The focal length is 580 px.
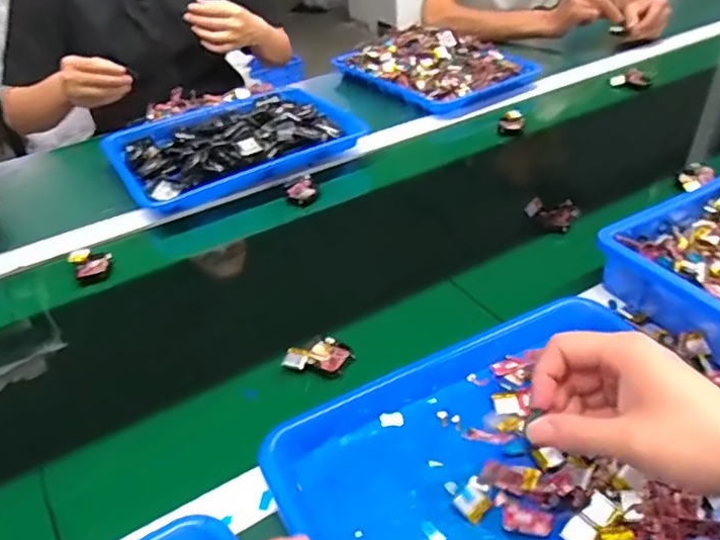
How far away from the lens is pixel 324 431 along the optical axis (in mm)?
450

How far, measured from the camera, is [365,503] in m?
0.407

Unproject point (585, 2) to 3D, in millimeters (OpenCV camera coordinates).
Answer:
(408, -485, 1063)

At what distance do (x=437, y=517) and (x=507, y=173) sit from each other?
115.9cm

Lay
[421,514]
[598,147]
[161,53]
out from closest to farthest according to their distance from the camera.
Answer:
[421,514]
[161,53]
[598,147]

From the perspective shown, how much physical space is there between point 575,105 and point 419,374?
1104mm

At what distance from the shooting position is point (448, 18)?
3.843 ft

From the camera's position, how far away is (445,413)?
46.6 centimetres

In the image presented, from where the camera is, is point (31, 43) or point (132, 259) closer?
point (132, 259)

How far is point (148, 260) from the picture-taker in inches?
29.09

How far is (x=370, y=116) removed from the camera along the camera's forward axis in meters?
1.079

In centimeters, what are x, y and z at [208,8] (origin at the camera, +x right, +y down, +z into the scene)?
(-25.5, -44.1, 98.6)

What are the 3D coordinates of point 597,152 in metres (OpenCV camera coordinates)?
(0.550, -0.273, 1.356)

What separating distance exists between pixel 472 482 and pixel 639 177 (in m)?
1.227

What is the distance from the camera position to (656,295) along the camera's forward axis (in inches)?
20.32

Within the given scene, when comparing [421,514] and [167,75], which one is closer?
[421,514]

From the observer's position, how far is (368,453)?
439 millimetres

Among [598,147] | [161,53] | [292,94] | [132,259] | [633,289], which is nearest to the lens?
[633,289]

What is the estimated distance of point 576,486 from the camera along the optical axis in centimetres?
39.4

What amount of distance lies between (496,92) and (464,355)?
564 millimetres

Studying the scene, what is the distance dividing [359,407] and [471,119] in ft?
1.798

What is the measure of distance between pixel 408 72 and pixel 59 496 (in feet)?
2.565

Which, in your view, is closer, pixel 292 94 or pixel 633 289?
pixel 633 289
